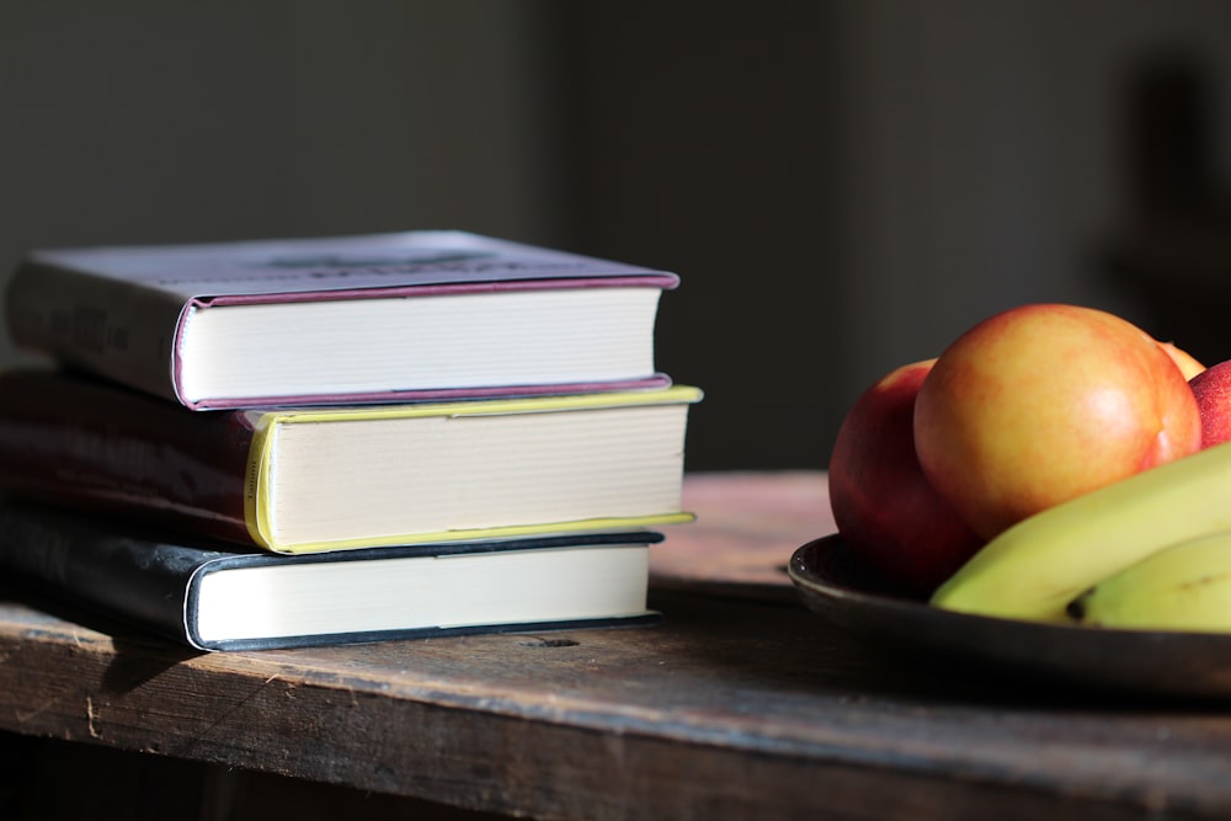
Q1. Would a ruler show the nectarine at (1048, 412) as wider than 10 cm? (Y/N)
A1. N

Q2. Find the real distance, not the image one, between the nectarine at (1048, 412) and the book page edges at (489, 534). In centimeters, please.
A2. 18.7 cm

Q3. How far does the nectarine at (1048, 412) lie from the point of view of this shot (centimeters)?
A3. 60.8 cm

